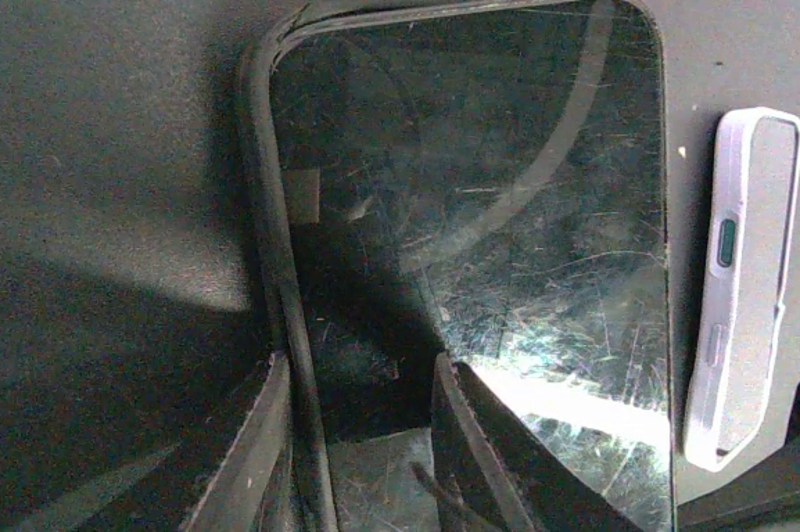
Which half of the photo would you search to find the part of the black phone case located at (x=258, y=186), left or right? Left
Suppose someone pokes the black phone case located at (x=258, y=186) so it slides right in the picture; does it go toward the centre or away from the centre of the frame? Toward the centre
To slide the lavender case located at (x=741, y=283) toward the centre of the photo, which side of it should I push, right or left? Right
